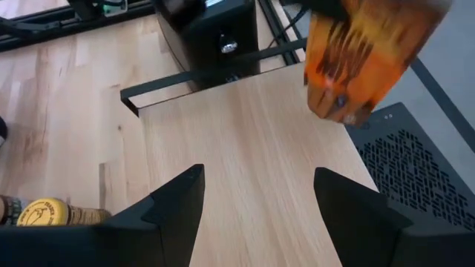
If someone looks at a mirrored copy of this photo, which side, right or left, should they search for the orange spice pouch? left
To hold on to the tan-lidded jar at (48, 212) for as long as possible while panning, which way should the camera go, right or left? left
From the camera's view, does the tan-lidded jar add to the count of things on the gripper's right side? no
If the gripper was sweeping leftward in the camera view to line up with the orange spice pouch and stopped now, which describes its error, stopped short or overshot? overshot
